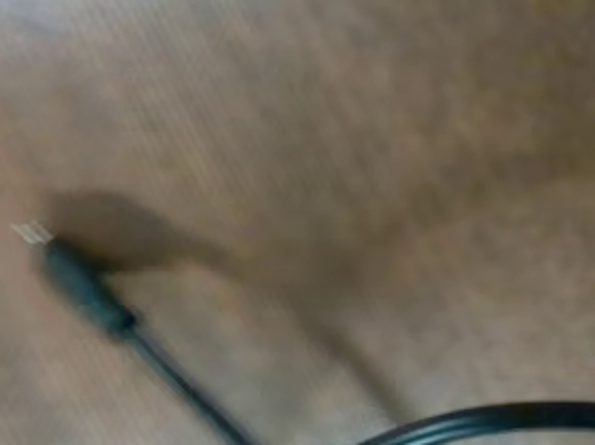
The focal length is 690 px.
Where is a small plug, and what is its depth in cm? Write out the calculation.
Position in the image: (73, 272)
Edges: (25, 225), (130, 330)
Apparent size = √((130 − 25)² + (330 − 225)²) = 148 px
True size ≈ 2.7 cm
Depth = focal length × true size ÷ apparent size = 690 × 2.7 ÷ 148 = 12.6 cm
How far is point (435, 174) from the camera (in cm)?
10.5
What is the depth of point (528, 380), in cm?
11.0
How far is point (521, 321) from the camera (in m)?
0.11
